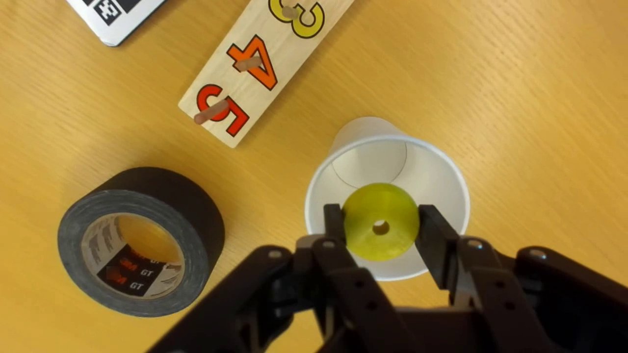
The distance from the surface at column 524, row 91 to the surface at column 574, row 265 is 202 millimeters.
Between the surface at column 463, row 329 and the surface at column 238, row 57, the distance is 233 millimeters.
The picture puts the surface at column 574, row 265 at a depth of 113 millimeters.
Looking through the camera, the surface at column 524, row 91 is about 274 millimeters away.
